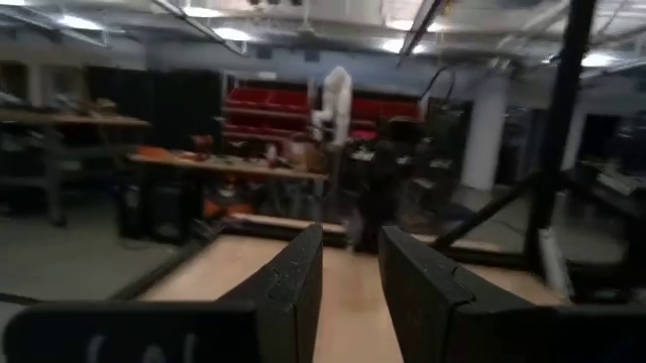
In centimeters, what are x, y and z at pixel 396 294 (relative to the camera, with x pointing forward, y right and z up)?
(8.6, 1.9, -2.9)

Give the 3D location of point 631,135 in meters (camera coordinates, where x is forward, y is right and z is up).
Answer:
(4.629, 4.384, 0.703)

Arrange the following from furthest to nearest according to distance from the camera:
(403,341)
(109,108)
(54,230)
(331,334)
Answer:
(109,108)
(54,230)
(331,334)
(403,341)

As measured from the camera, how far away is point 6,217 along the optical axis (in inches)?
124.82

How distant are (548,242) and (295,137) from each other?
9.599ft

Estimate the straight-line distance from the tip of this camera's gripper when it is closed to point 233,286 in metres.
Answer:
0.50

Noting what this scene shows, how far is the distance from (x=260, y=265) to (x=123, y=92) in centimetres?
431.0

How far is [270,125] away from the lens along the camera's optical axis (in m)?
3.81

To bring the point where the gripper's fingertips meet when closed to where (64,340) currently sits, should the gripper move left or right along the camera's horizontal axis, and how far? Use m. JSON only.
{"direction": "left", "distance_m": 0.038}

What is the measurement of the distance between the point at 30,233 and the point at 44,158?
2.398 ft

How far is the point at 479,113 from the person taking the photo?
5008 mm

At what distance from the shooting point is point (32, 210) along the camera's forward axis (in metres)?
3.42

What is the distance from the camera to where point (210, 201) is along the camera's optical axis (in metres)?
3.16

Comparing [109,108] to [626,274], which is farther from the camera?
[109,108]

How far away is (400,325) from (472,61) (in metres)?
5.68

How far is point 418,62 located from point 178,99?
3.51 meters

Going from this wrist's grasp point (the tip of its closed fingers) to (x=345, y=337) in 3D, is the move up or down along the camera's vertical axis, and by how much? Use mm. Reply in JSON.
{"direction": "down", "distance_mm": 192}

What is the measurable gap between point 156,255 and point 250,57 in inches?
141.07

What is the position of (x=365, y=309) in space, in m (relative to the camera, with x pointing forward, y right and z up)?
(0.527, 0.066, -0.201)

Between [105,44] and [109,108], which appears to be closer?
[109,108]

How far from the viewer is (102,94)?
4.02 m

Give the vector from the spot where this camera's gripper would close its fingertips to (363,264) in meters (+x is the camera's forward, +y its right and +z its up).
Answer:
(0.598, 0.073, -0.154)

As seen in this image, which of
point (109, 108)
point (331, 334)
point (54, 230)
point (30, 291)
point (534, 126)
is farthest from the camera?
point (534, 126)

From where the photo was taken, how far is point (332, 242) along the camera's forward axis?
2.647 ft

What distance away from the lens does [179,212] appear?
9.685 feet

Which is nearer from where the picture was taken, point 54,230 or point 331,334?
point 331,334

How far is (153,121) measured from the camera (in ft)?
12.94
